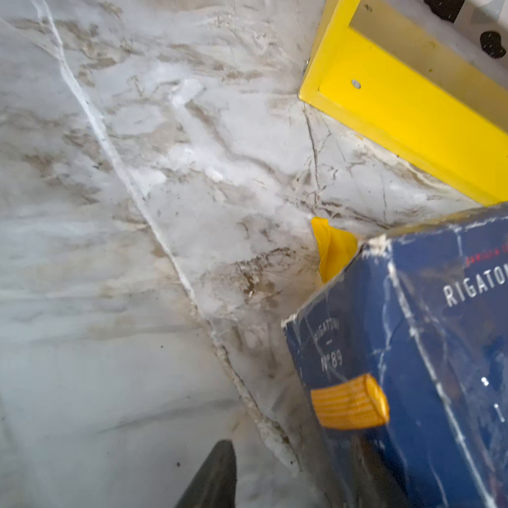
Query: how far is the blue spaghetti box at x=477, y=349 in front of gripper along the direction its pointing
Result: 1.6 cm
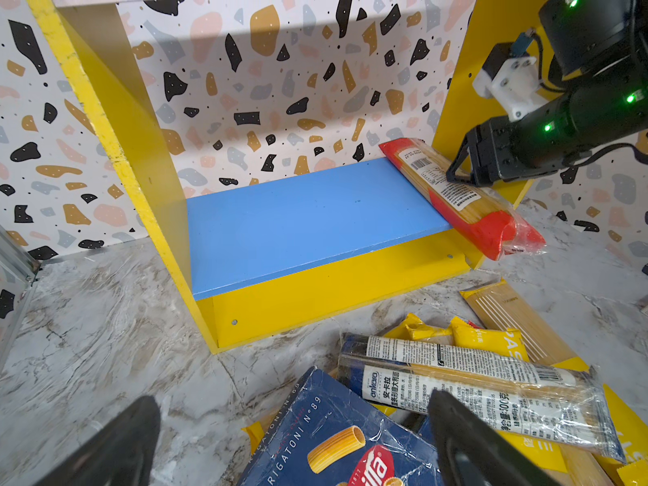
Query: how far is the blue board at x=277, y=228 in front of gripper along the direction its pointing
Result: 31.9 cm
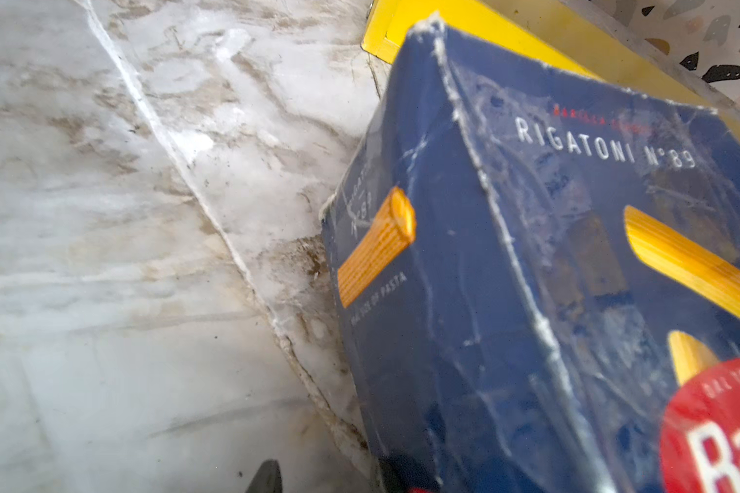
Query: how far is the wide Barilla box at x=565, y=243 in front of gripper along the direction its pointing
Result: 0.7 cm
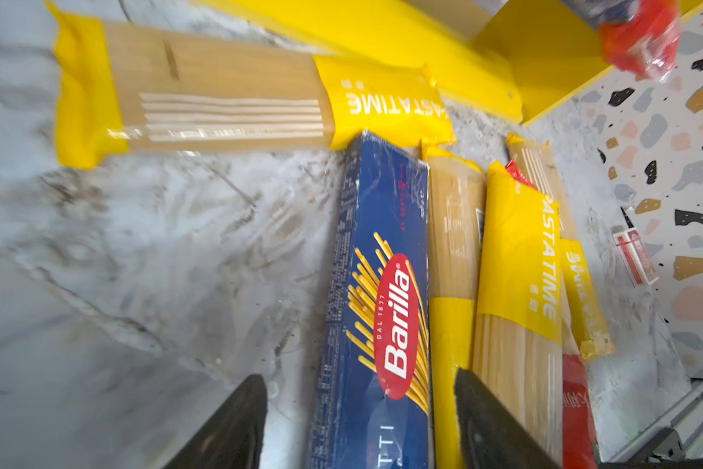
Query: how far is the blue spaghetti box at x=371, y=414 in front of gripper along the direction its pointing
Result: 4.0 cm
